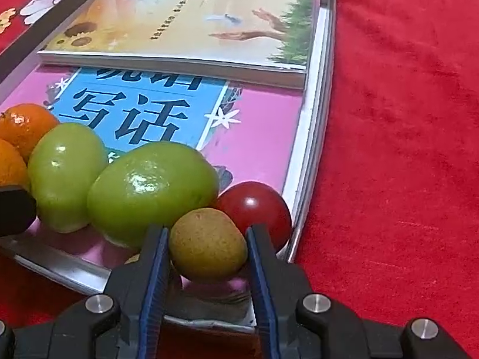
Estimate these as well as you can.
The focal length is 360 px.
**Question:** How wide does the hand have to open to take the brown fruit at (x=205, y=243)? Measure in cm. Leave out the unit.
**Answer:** 2.4

